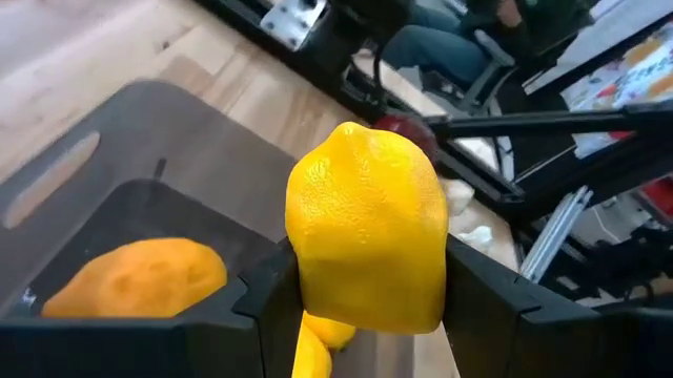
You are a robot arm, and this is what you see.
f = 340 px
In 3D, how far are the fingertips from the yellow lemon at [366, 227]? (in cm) The distance from the fingertips to the yellow lemon at [366, 227] is 3 centimeters.
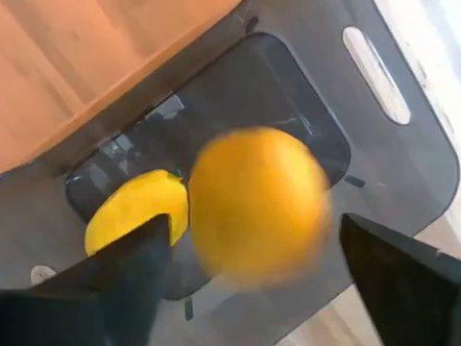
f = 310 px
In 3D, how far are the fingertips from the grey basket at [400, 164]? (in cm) The distance from the fingertips to the grey basket at [400, 164] is 17 centimeters.
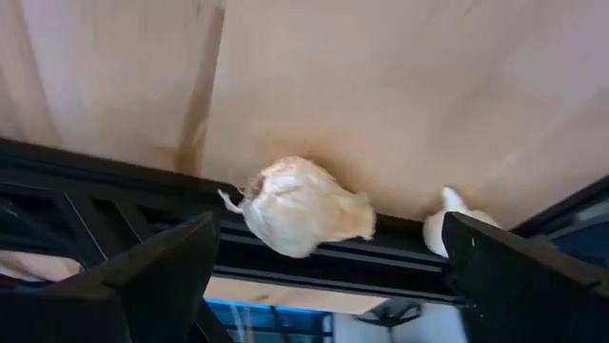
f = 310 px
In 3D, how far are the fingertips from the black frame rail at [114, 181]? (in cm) The distance from the fingertips to the black frame rail at [114, 181] is 10 centimeters.
